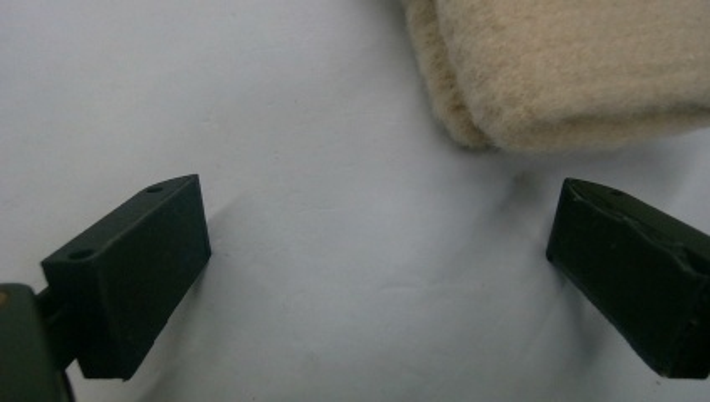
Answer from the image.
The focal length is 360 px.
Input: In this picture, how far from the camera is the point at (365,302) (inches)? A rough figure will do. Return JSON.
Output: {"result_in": 4}
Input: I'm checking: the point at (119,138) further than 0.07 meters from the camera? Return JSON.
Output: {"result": true}
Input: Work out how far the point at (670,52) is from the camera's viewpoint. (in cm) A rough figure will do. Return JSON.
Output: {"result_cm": 8}
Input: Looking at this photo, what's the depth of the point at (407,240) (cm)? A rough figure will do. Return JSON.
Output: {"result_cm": 10}
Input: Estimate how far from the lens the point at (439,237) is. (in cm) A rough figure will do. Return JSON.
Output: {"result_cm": 10}
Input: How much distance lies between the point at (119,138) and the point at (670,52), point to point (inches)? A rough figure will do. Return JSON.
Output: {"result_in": 6}
